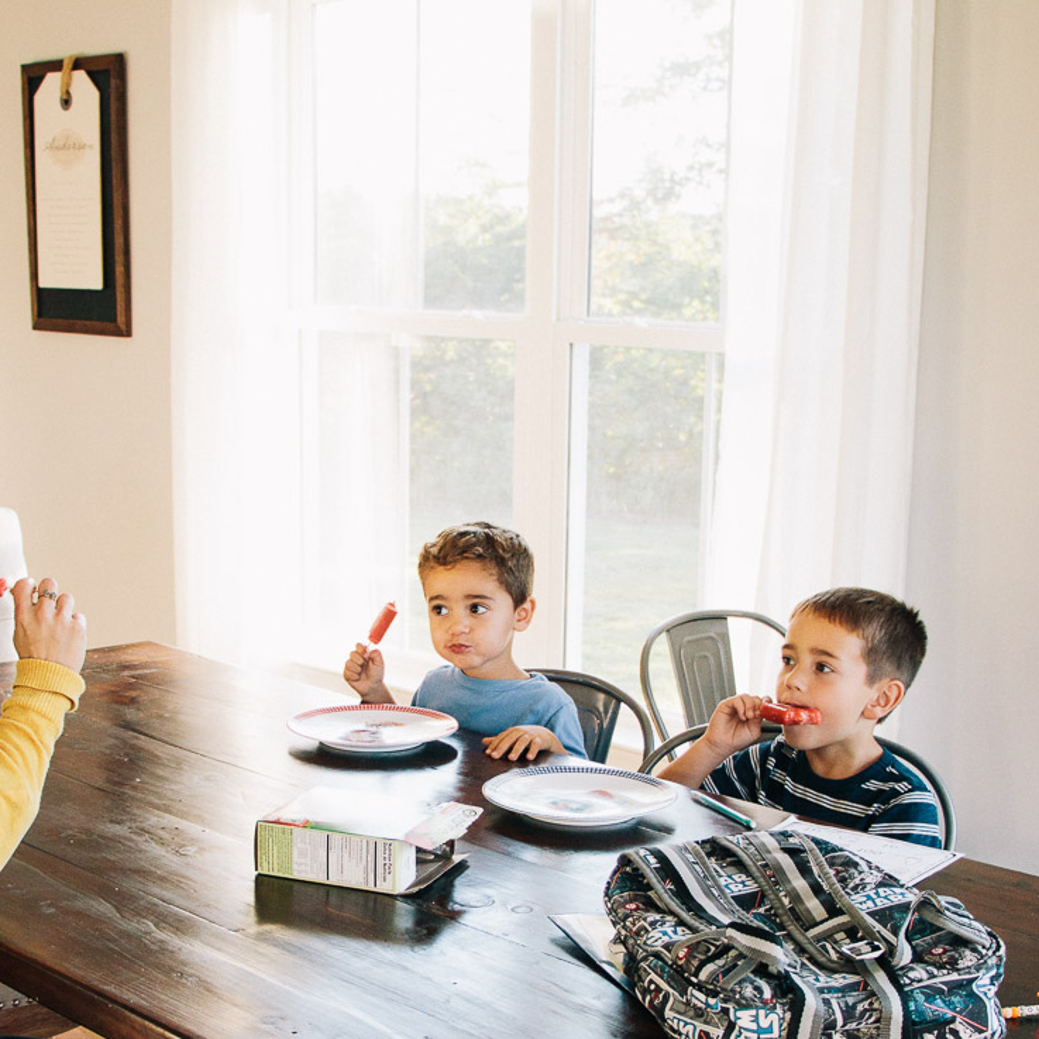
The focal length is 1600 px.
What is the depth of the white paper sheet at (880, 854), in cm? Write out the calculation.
Endpoints: (781, 823), (951, 863)
Physical size: about 19.7 cm
Size in pixels = sqrt((951 - 781)^2 + (863 - 823)^2) = 175 px
Distance = focal length * physical size / size in pixels = 1600 * 19.7 / 175 = 180.1 cm
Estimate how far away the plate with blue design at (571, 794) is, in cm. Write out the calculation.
Endpoints: (492, 778), (661, 807)
Physical size: about 21.6 cm
Size in pixels = sqrt((661 - 492)^2 + (807 - 778)^2) = 171 px
Distance = focal length * physical size / size in pixels = 1600 * 21.6 / 171 = 202.1 cm
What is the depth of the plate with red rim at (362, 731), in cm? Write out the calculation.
Endpoints: (289, 729), (457, 729)
Physical size: about 24.3 cm
Size in pixels = 457 - 289 = 168 px
Distance = focal length * physical size / size in pixels = 1600 * 24.3 / 168 = 231.4 cm
